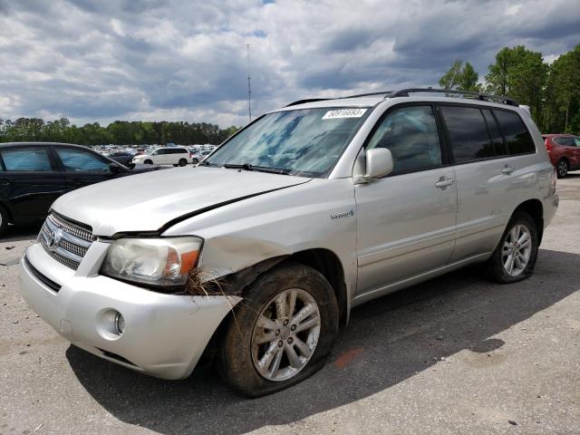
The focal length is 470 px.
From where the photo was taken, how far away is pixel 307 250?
2881mm

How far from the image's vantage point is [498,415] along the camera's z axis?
2.52m

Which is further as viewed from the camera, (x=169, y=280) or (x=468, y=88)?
(x=468, y=88)

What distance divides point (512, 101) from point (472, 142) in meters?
1.31

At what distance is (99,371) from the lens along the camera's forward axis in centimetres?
302

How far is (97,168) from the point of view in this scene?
8500 millimetres

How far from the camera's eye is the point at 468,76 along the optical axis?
216ft

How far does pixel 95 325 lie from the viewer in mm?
2326

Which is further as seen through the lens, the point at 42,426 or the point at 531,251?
the point at 531,251

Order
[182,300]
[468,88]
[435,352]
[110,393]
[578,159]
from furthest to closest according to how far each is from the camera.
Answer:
[468,88]
[578,159]
[435,352]
[110,393]
[182,300]

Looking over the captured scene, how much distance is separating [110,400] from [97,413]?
0.14 m

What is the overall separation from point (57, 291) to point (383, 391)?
1.94 meters

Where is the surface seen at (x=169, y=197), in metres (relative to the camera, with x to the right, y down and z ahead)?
(-0.69, -0.12, 2.70)

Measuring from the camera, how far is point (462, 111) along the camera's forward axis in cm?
418

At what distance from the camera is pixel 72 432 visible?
7.86ft

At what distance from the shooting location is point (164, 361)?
7.68ft

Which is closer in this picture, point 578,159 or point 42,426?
point 42,426

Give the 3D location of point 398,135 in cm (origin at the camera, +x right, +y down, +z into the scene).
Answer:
(81, -62, 351)

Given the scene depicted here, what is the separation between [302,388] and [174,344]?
2.95 ft

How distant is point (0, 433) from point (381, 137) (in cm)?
291

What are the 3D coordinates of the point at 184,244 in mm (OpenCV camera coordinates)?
(-528, 134, 2338)

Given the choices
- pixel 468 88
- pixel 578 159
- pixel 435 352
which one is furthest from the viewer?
pixel 468 88

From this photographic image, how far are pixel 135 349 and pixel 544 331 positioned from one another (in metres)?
3.03
